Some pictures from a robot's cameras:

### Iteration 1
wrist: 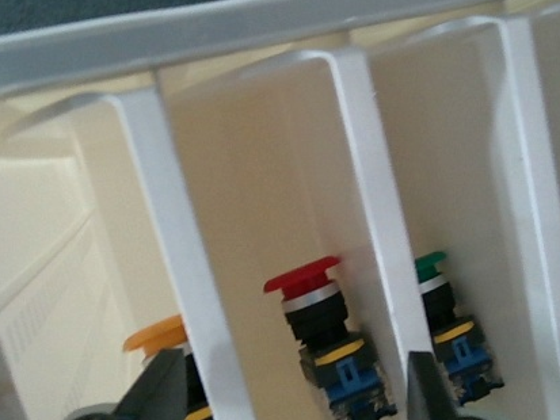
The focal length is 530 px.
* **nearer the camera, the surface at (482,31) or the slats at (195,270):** slats at (195,270)

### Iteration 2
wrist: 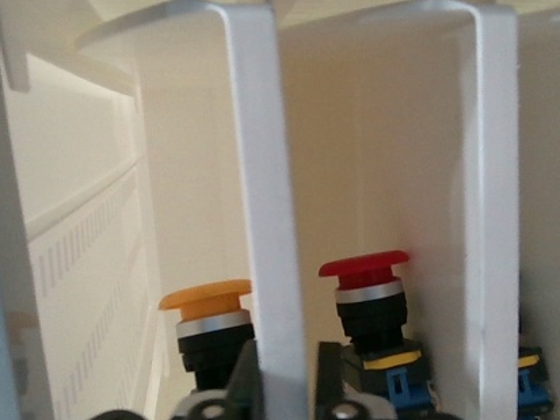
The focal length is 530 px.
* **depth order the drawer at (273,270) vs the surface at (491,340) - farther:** surface at (491,340)
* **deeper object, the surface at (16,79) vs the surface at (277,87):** surface at (16,79)
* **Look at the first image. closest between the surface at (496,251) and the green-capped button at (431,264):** surface at (496,251)

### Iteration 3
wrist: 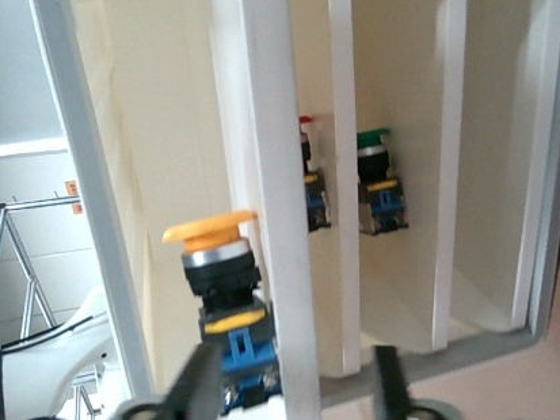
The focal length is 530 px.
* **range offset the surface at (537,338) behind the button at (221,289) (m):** 0.15
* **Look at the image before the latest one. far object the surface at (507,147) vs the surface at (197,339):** surface at (197,339)
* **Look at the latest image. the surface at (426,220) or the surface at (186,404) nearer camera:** surface at (186,404)

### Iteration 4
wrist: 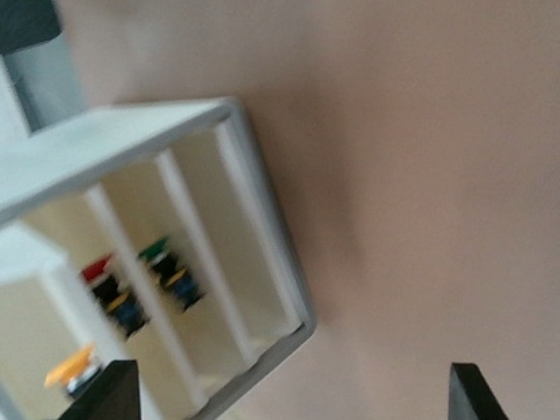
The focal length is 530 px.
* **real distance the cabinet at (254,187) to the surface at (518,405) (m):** 0.31
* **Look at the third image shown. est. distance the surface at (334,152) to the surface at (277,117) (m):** 0.12
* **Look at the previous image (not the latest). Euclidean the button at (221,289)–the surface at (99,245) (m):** 0.07
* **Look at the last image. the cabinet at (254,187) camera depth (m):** 0.53
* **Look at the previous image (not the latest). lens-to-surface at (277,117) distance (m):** 0.17
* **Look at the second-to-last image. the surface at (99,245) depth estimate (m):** 0.26
